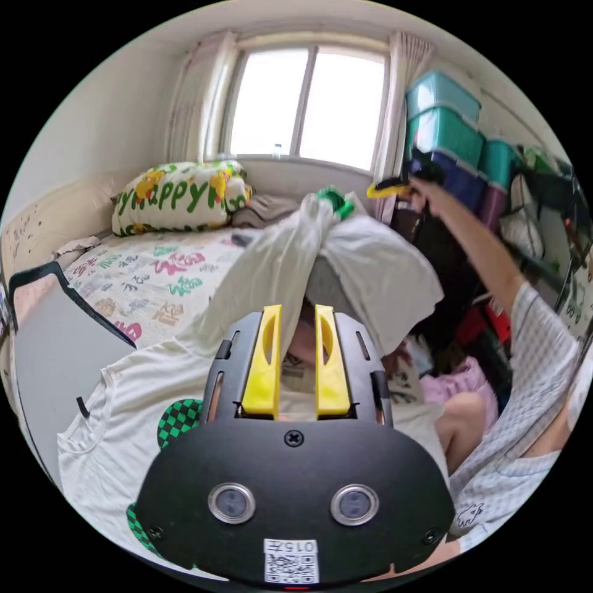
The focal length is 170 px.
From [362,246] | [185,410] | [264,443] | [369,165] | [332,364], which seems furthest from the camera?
[369,165]

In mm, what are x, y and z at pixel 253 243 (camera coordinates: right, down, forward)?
(-89, -118, 321)

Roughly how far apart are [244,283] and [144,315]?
11.25 inches

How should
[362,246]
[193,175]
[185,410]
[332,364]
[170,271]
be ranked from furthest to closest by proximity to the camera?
[193,175] → [170,271] → [362,246] → [185,410] → [332,364]

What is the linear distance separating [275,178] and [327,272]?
122.8cm

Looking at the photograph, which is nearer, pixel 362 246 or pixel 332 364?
pixel 332 364

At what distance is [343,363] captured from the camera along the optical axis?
79 mm

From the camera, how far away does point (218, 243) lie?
0.733 metres

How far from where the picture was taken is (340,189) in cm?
110.1

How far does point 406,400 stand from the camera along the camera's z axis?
0.291 meters

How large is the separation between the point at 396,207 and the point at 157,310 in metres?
1.194

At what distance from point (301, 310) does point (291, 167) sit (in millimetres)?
1273

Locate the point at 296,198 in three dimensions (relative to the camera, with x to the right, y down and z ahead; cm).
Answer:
(-2.2, -74.0, 109.5)

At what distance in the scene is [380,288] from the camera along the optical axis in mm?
295

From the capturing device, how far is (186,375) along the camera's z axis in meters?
0.234

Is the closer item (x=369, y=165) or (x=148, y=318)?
(x=148, y=318)

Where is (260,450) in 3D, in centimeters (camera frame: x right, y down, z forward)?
(-1.2, 4.5, 4.1)

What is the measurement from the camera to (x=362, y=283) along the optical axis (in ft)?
0.954

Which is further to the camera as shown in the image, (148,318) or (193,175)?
(193,175)

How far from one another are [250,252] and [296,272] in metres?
0.105

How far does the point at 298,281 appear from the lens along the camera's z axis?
0.285 metres

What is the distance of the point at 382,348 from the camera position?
11.76 inches

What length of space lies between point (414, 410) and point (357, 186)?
53.46 inches
